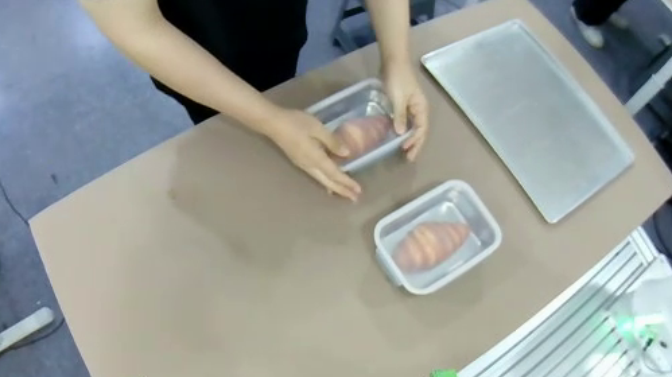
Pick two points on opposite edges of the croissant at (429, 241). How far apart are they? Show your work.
Actual span ≈ 7.1 cm
Opposite edges: (416, 226), (445, 260)
Apparent span = √((445 - 416)² + (260 - 226)²) = 45 px
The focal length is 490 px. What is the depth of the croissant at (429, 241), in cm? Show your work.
Distance = focal length × actual span / apparent span = 490 × 7.1 / 45 = 77.3 cm
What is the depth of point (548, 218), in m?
0.798
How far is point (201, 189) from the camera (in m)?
0.814
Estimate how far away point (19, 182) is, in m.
1.791
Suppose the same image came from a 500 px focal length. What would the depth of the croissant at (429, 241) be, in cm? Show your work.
Distance = focal length × actual span / apparent span = 500 × 7.1 / 45 = 78.9 cm
